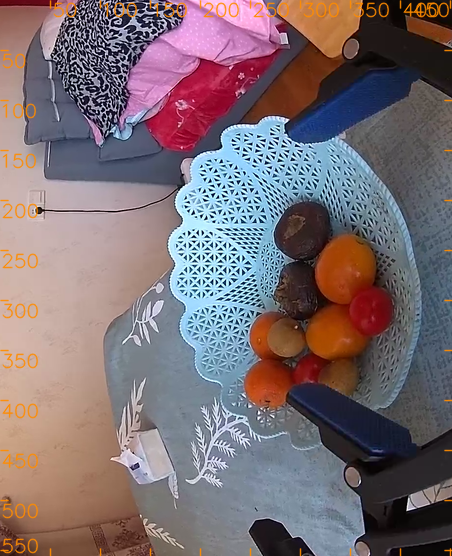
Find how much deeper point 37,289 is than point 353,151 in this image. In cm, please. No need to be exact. 105
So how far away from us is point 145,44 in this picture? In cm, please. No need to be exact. 81
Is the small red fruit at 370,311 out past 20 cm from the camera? No.
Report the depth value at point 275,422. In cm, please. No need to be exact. 20
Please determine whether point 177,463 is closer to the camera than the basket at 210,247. No.
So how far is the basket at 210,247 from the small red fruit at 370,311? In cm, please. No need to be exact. 16
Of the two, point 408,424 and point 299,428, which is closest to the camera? point 408,424
